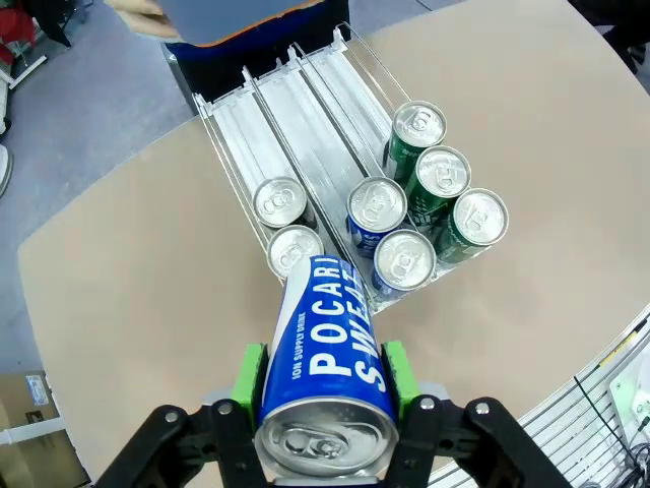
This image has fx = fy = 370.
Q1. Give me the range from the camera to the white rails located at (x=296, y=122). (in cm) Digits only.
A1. 49

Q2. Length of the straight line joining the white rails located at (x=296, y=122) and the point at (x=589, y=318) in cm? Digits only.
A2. 49

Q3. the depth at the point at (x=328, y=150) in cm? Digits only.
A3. 47

